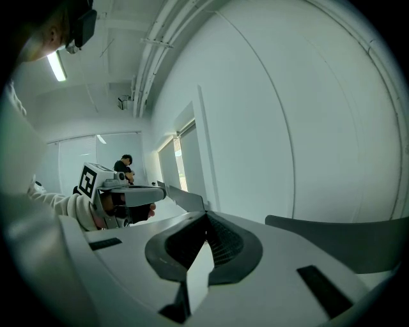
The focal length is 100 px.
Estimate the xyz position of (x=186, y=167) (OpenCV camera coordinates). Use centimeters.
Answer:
(-28.6, 1.6, 133.0)

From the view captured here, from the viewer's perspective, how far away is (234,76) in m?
0.425

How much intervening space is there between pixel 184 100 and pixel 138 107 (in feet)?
6.268

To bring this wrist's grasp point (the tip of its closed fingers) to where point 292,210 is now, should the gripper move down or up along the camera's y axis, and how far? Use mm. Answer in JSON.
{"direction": "down", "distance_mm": 141}

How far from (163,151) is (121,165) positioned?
93.0cm

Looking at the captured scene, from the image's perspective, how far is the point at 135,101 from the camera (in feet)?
5.060

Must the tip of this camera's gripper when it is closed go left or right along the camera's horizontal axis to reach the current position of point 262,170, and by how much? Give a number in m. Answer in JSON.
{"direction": "right", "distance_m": 0.260}

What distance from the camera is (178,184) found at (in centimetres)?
159.2

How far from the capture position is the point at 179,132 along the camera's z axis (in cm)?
134.3

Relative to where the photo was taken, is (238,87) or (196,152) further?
(196,152)

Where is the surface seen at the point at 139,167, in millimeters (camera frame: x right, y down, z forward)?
(-1703, 44, 2145)

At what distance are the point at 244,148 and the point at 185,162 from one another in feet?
3.271

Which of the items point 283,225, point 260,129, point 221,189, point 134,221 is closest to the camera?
point 134,221

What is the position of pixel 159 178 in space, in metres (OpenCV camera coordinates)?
(-1.284, 0.338, 2.425)

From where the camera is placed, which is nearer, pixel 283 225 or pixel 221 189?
pixel 283 225

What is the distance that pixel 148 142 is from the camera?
2312 millimetres

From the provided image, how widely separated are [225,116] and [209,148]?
22.9 centimetres

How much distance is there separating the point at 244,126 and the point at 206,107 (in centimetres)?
34.6

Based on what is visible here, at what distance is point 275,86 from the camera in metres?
0.293

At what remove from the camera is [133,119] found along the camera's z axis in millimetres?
2077

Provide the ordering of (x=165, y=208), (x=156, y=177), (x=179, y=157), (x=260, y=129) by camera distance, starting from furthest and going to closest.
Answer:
(x=156, y=177) > (x=179, y=157) > (x=165, y=208) > (x=260, y=129)

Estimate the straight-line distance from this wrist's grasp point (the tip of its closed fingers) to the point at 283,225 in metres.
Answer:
0.354

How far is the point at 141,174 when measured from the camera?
7.081 ft

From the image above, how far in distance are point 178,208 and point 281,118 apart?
1214 mm

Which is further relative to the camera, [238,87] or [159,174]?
[159,174]

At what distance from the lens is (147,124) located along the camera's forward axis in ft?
7.535

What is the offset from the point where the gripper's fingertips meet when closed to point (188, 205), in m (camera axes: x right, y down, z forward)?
(-0.166, 0.319, 0.746)
